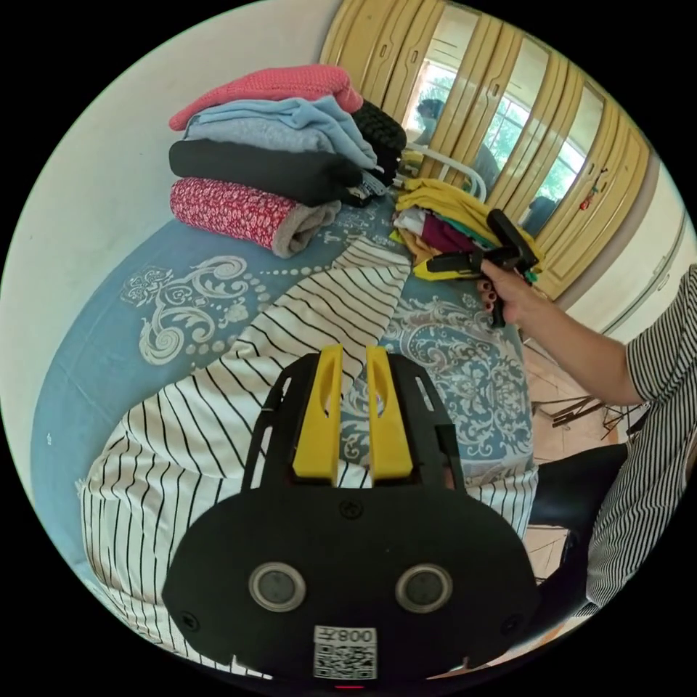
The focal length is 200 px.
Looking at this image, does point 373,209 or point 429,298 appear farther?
point 373,209

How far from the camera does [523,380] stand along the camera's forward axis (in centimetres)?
35.3

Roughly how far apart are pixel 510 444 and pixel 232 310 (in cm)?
52.4

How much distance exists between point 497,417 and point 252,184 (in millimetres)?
607

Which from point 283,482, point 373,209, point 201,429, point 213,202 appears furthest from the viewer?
point 373,209

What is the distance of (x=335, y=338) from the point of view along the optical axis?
301mm

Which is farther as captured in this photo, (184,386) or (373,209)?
(373,209)

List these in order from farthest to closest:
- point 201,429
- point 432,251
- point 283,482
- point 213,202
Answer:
point 432,251 → point 213,202 → point 201,429 → point 283,482

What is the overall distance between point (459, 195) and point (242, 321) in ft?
1.77

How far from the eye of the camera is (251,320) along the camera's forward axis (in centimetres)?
29.0

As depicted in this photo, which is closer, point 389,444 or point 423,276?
point 389,444

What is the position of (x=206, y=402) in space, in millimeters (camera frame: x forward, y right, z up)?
(218, -185, -60)

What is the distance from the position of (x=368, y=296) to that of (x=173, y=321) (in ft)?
1.13

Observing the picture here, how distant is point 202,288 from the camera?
29.9 centimetres

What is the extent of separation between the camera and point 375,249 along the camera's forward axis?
0.44 m

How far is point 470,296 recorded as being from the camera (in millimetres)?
440

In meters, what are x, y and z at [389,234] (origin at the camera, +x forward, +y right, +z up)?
(0.495, 0.102, 0.326)

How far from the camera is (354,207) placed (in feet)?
1.78

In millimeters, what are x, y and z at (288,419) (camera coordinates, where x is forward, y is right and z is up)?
(78, -25, -26)

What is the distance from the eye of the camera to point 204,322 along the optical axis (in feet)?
0.89

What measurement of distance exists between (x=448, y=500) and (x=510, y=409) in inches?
15.05

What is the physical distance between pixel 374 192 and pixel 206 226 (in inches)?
19.79

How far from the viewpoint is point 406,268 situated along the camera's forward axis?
42.9 cm
